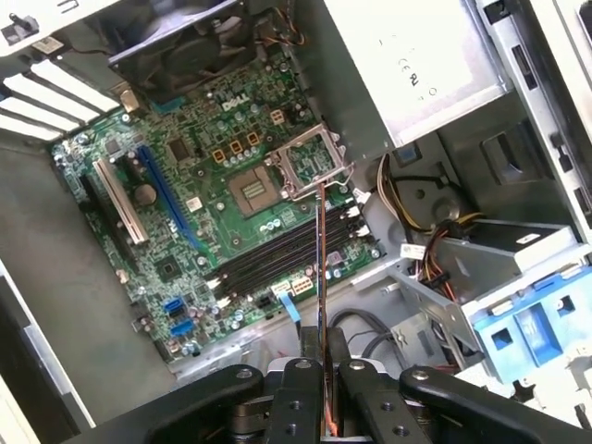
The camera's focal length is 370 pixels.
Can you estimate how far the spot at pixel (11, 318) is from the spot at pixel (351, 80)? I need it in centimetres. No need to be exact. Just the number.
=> 25
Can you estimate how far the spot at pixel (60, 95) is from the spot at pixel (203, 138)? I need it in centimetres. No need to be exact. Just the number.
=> 12
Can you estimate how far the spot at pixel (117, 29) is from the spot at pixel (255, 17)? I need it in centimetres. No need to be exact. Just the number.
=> 11
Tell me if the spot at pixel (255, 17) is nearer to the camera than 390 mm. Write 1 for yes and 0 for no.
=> 1
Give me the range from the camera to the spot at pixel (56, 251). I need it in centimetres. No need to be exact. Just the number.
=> 30
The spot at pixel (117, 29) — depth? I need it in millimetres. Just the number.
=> 214
